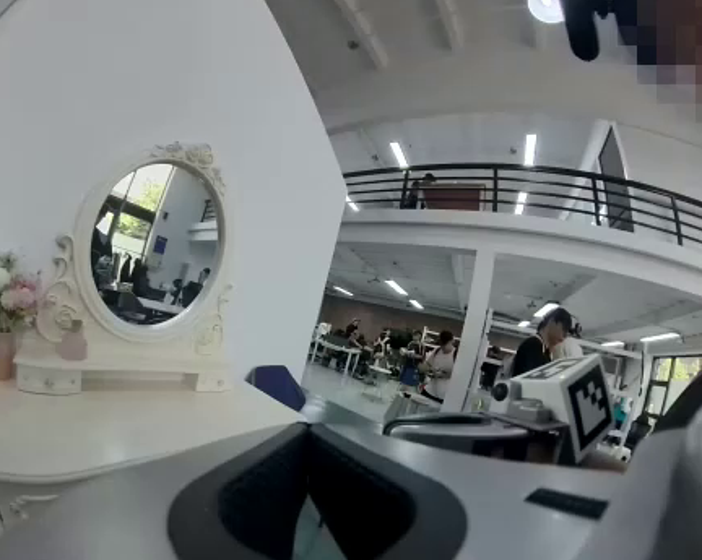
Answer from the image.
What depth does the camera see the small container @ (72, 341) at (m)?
Around 0.385 metres.
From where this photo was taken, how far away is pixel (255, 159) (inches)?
Around 36.1 inches.
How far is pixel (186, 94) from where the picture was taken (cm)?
Around 60.7 centimetres.
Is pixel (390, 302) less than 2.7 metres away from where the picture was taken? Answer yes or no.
No.
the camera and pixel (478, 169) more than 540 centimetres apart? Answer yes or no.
No.
